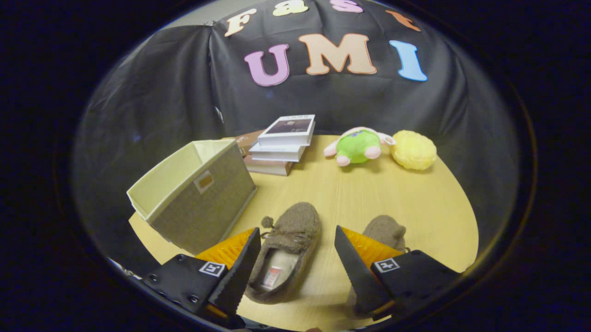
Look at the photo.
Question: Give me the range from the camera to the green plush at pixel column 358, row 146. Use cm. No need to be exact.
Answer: 40

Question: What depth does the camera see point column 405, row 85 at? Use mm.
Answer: 493

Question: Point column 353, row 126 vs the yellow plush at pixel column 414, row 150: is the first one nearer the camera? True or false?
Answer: False.

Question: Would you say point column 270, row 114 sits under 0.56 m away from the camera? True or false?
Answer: False.

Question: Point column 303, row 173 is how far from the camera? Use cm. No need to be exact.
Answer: 46

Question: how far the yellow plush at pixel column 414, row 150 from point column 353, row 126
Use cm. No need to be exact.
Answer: 47

